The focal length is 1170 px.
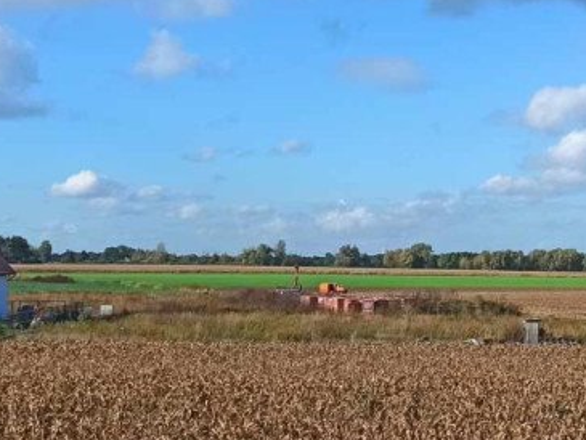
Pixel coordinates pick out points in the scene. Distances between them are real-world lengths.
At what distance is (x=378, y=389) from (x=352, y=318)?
33103 millimetres

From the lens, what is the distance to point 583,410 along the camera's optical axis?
1711 cm

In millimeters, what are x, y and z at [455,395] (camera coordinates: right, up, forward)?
(2658, -2886, 18795)

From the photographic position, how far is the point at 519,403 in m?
17.7

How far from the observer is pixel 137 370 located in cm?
2332

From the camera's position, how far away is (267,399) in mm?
18183

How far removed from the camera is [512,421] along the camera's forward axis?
15.9m

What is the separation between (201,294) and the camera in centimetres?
7569

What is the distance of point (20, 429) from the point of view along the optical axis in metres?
15.4

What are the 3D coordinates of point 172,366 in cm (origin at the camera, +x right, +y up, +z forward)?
(-251, -311, 2458)

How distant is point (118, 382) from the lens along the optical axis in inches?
815

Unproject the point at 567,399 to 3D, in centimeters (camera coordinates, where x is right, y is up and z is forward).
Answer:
(439, -286, 1822)

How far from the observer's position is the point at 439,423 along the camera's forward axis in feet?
51.4
